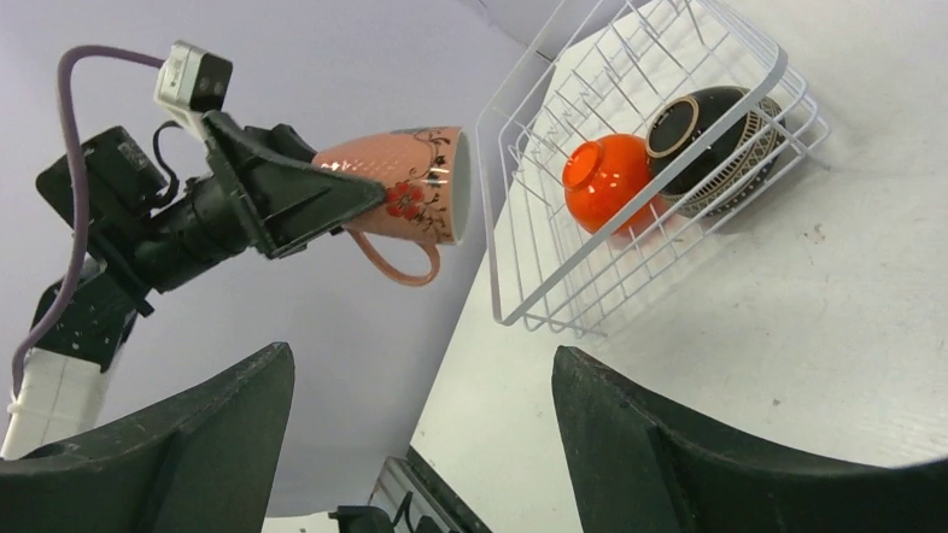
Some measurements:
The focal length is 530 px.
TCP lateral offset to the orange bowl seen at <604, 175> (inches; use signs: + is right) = 6.7
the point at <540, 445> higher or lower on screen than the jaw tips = lower
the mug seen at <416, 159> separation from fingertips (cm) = 20.4
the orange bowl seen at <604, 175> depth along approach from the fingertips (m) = 0.328
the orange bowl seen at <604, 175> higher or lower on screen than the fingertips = higher
